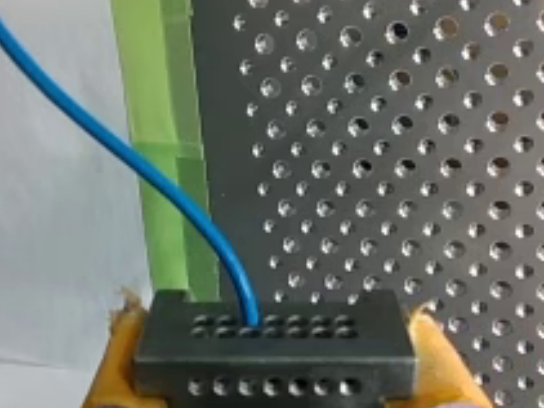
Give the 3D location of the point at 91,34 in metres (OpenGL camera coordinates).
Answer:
(-0.089, 0.083, -0.384)

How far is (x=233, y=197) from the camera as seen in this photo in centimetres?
39.1

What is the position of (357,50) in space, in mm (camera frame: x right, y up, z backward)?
(37, 66, -341)

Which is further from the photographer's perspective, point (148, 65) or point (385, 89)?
point (148, 65)

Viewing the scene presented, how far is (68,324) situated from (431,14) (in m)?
0.287

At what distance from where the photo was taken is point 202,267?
16.31 inches

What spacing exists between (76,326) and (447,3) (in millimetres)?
290

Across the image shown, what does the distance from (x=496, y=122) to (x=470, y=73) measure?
0.025m

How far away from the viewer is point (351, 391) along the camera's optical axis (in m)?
0.114

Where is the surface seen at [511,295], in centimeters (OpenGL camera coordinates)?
(11.1, -4.3, -36.1)

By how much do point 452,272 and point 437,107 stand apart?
0.263 feet

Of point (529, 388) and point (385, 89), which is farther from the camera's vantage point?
point (529, 388)

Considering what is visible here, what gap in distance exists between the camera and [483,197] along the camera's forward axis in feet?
1.139

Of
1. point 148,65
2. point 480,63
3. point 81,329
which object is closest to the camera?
point 480,63

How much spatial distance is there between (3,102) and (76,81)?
0.169ft

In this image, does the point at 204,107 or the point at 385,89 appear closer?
the point at 385,89

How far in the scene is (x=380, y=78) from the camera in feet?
1.122

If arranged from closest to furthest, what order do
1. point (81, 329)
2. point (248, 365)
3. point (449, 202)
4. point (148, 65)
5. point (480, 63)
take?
point (248, 365) → point (480, 63) → point (449, 202) → point (148, 65) → point (81, 329)

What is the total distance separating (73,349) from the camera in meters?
0.482

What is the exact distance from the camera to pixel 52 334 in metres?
0.485

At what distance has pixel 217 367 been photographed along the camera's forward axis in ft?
0.374

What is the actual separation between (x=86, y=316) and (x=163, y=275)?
72 mm

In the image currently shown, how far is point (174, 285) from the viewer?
0.425 meters
